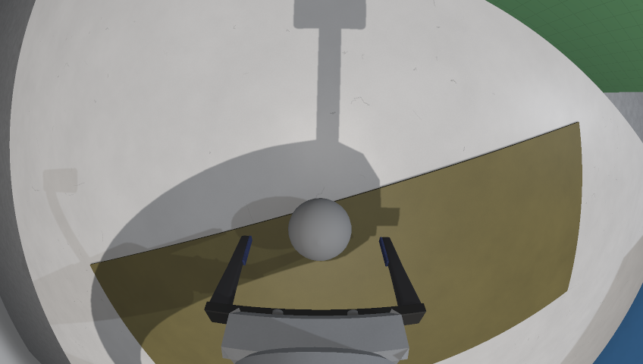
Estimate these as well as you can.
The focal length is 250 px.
What is the distance between the spot at pixel (180, 81) and the ball at (319, 229), measured point to point in cm? Tell me briefly.
About 14.8 cm apart.
What is the distance between the spot at pixel (214, 233) and the spot at pixel (603, 164), measured point to point in cm? Tell me briefly.
About 43.0 cm apart.
What is the distance between the spot at pixel (387, 86) and the spot at pixel (299, 127), measured point to point in cm? Tell me briefly.
About 6.6 cm apart.
What is the distance between the spot at pixel (357, 240) and the spot at pixel (412, 43), measured point to point in cm? Tell me briefly.
About 14.8 cm apart.
For my depth test, please say which of the spot at pixel (357, 240) and the ball at (319, 229) is the farther object. Tell me briefly.
That's the spot at pixel (357, 240).
Looking at this photo, what's the depth of the spot at pixel (180, 81) in cm? Tell me briefly.
I'd say 16.0 cm.
Given the spot at pixel (214, 233) and the spot at pixel (412, 43), return the one closer to the camera. Tell me briefly.
Closer: the spot at pixel (412, 43)
depth from camera for the spot at pixel (299, 127)
Give it in cm. Tell me briefly.
Close to 16.7 cm.
